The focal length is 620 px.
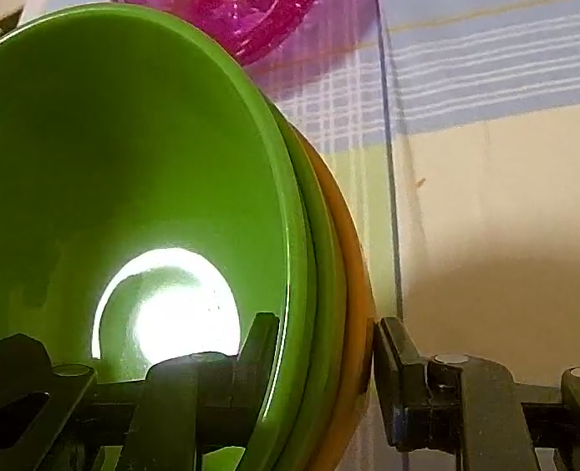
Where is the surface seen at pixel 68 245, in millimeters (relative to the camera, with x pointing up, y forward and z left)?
(-4, 187, 69)

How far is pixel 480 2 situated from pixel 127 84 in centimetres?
27.1

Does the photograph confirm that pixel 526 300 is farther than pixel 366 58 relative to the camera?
No

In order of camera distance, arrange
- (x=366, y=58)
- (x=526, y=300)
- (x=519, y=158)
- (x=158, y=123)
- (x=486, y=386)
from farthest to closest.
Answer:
(x=366, y=58), (x=519, y=158), (x=526, y=300), (x=158, y=123), (x=486, y=386)

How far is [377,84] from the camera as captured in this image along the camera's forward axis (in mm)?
363

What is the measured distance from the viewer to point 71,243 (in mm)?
187

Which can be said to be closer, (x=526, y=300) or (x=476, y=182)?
(x=526, y=300)

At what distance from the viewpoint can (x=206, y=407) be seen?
0.300 feet

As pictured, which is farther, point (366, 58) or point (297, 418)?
point (366, 58)

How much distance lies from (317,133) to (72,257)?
21.3 cm

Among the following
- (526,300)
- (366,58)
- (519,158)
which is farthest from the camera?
(366,58)

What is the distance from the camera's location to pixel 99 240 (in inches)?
7.37

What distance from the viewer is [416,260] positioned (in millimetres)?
310

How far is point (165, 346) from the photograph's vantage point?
0.591ft

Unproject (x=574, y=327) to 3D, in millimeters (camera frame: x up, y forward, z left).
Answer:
(-44, 260, -127)

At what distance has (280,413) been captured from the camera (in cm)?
9.4

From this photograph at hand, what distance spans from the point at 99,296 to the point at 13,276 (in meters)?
0.028

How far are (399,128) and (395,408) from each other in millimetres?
267

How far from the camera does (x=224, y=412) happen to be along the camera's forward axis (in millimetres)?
93

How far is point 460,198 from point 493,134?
0.040 m

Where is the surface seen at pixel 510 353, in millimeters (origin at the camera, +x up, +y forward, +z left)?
(-56, 271, -100)

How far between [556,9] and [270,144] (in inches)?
11.38

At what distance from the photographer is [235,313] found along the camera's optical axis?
0.564ft
